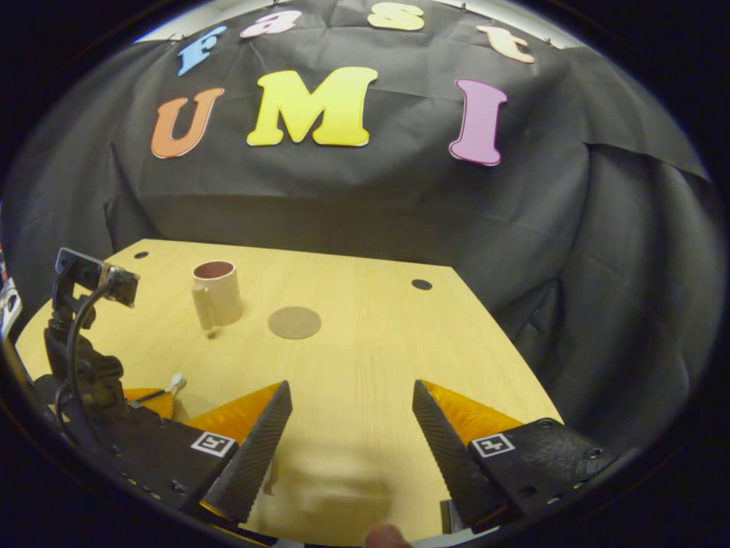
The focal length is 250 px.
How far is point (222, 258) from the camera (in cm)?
60.1
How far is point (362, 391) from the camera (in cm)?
29.6
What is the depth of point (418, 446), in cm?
21.8
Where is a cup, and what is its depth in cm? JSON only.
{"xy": [217, 281], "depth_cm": 33.7}
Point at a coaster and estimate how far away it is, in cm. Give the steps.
Pixel: (295, 322)
Opposite edges: (268, 322), (320, 322)
Apparent span = 320 - 268 = 52 px
True span ≈ 9.1 cm
Distance from the camera = focal length × true span / apparent span = 250 × 9.1 / 52 = 43.8 cm
